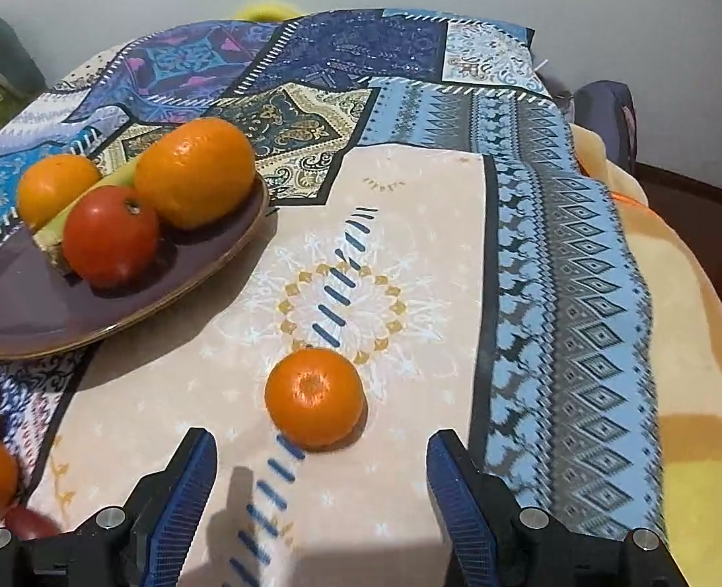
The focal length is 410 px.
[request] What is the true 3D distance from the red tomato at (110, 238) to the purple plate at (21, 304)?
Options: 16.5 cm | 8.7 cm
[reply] 8.7 cm
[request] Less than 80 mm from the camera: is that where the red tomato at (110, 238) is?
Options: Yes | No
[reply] No
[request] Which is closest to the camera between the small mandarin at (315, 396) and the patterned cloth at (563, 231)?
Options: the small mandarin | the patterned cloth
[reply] the small mandarin
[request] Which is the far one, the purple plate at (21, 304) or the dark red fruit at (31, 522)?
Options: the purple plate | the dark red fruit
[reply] the purple plate
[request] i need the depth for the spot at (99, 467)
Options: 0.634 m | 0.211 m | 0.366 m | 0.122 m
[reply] 0.122 m
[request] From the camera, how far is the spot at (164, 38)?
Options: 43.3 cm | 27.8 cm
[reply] 43.3 cm
